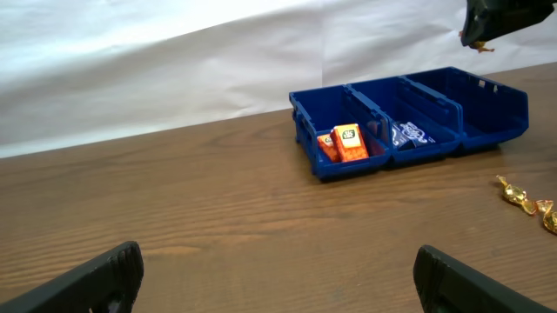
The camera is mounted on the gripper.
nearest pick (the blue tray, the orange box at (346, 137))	orange box
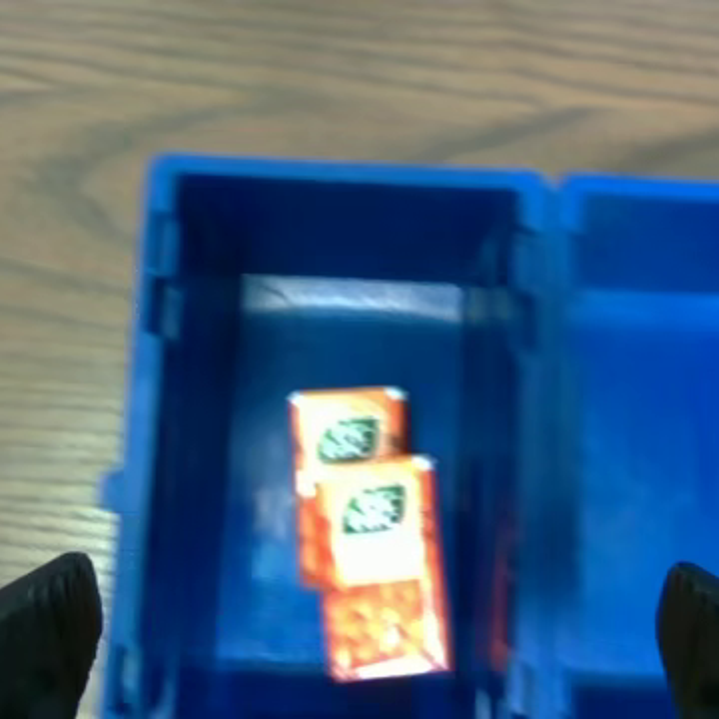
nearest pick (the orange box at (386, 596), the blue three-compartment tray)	orange box
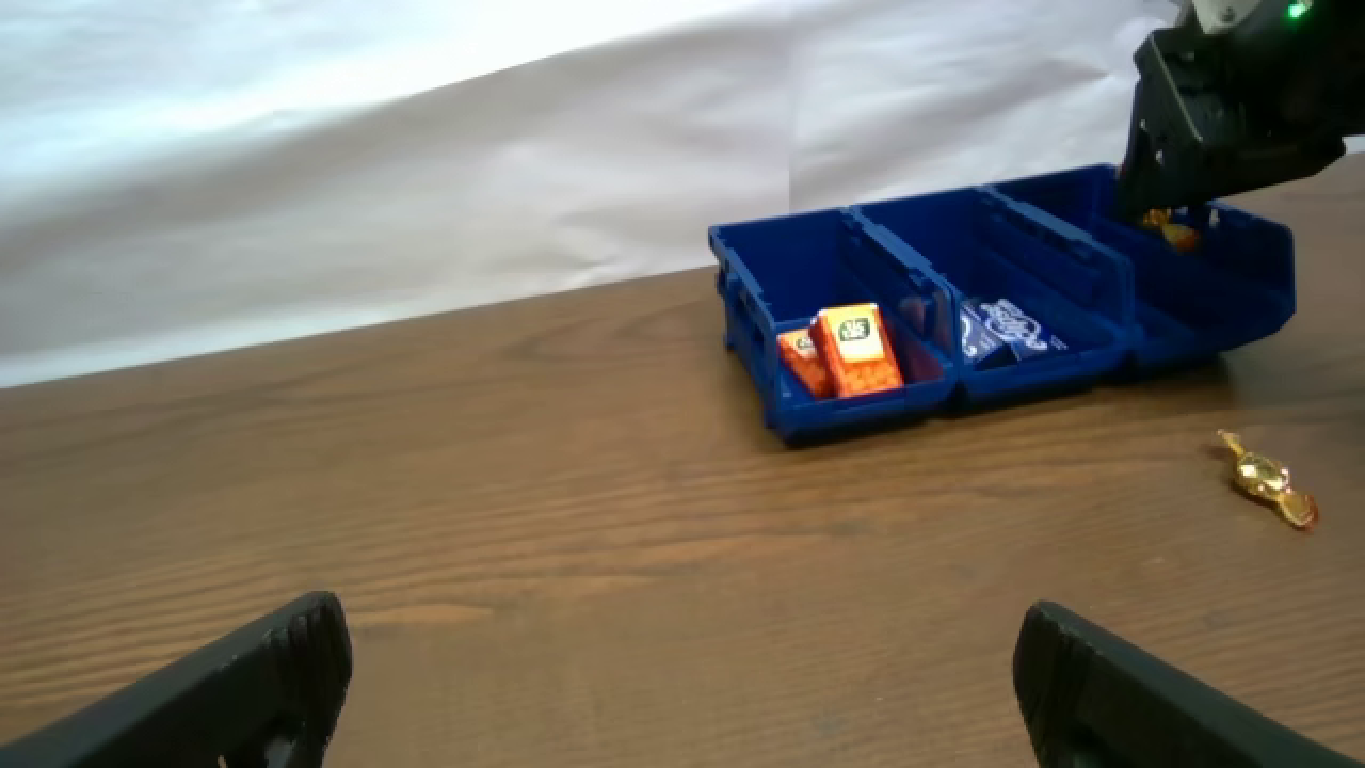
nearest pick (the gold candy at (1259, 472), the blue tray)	gold candy
